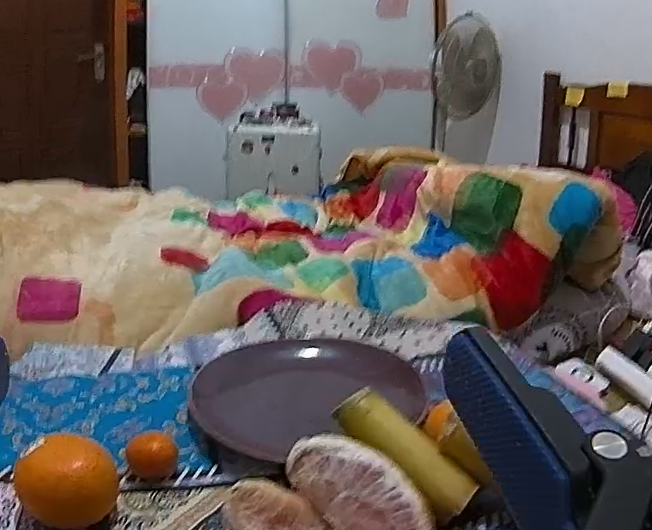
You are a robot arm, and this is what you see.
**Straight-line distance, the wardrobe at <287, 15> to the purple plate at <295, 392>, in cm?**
Around 206.2 centimeters.

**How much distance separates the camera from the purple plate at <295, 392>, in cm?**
Around 44.9 centimeters.

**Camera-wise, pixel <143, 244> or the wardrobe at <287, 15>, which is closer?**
Pixel <143, 244>.

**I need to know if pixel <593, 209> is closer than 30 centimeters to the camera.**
Nope.

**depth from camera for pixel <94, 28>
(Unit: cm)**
Around 234.9 centimeters.

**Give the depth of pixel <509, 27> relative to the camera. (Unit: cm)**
Around 194.7 centimeters.

